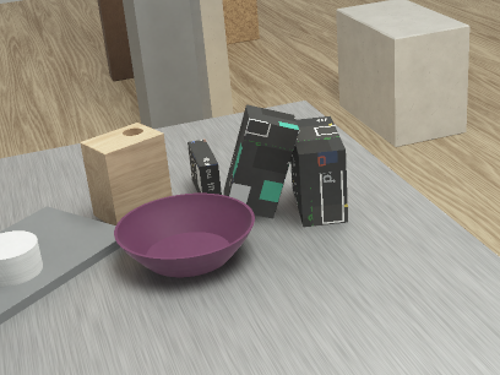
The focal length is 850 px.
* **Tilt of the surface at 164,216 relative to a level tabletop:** 53 degrees
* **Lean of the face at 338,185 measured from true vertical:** 0 degrees
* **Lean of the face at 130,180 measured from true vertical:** 0 degrees
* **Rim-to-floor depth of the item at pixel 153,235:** 2.9 cm
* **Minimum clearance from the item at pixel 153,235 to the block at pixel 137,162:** 3.0 cm
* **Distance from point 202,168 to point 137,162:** 6.3 cm
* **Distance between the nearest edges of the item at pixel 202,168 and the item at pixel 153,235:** 3.3 cm
